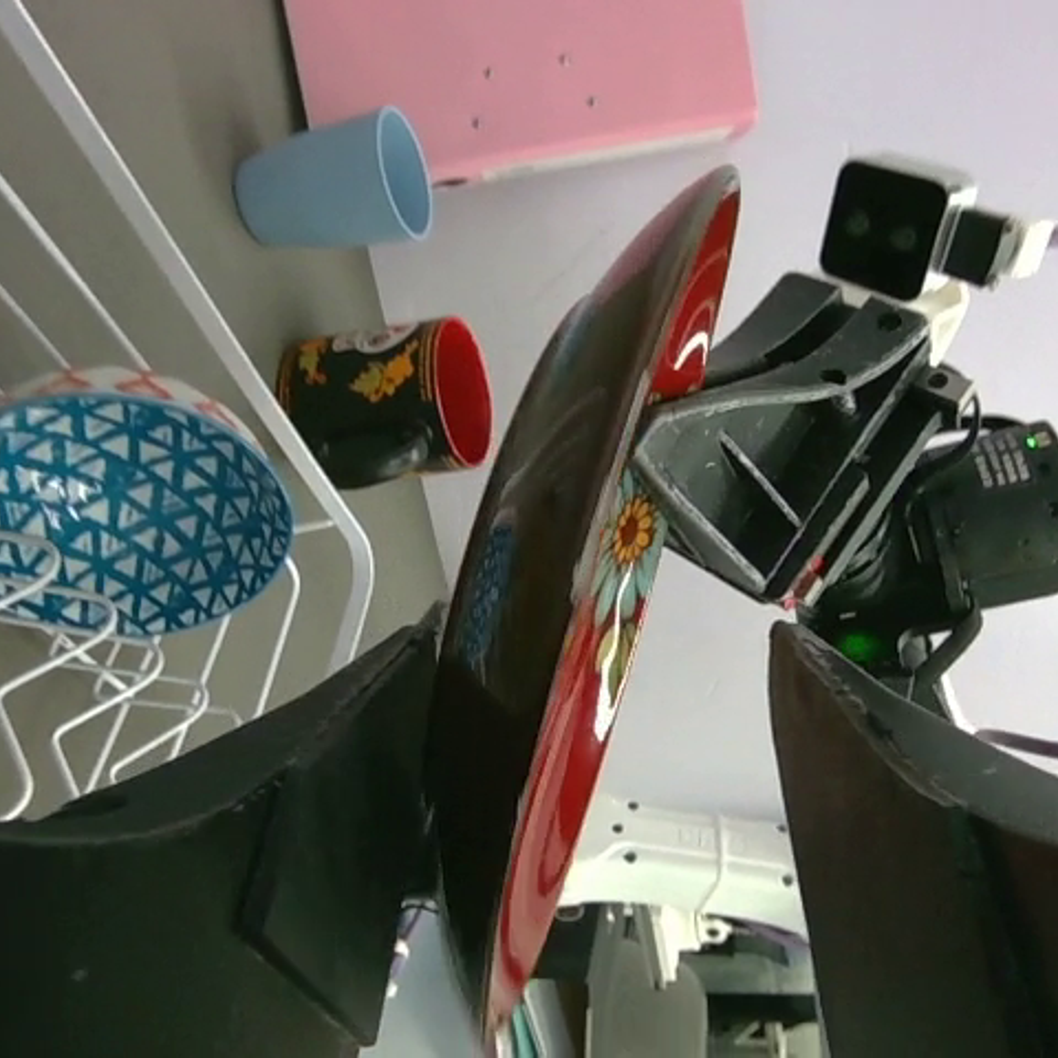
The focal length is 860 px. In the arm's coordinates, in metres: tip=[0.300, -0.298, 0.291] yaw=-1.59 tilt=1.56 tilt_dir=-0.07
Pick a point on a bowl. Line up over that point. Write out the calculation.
Bowl: at (109, 497)
Going straight down, the gripper lands: left of the picture
Offset right in the picture ≈ 0.058 m
Offset up in the picture ≈ 0.120 m
Picture right, in the arm's axes = (cos(yaw), sin(yaw)) = (cos(-1.59), sin(-1.59)) = (-0.019, -1.000)
Picture up, in the arm's axes = (-sin(yaw), cos(yaw)) = (1.000, -0.019)
Move = offset right × picture right + offset up × picture up = 0.058 × (-0.019, -1.000) + 0.120 × (1.000, -0.019) = (0.119, -0.060) m
Target = tip + move = (0.300, -0.298) + (0.119, -0.060) = (0.419, -0.358) m
Length of the move = √(0.119² + (-0.060)²) = 0.133 m
Already lined up (within 0.02 m)? 0.133 ≥ 0.02, so no
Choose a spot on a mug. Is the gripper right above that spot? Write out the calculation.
Mug: at (389, 402)
Going straight down, the gripper lands: left of the picture
Offset right in the picture ≈ 0.206 m
Offset up in the picture ≈ 0.314 m
Picture right, in the arm's axes = (cos(yaw), sin(yaw)) = (cos(-1.59), sin(-1.59)) = (-0.019, -1.000)
Picture up, in the arm's axes = (-sin(yaw), cos(yaw)) = (1.000, -0.019)
Move = offset right × picture right + offset up × picture up = 0.206 × (-0.019, -1.000) + 0.314 × (1.000, -0.019) = (0.310, -0.212) m
Target = tip + move = (0.300, -0.298) + (0.310, -0.212) = (0.610, -0.510) m
Length of the move = √(0.310² + (-0.212)²) = 0.376 m
Lined up (within 0.02 m)? 0.376 ≥ 0.02, so no
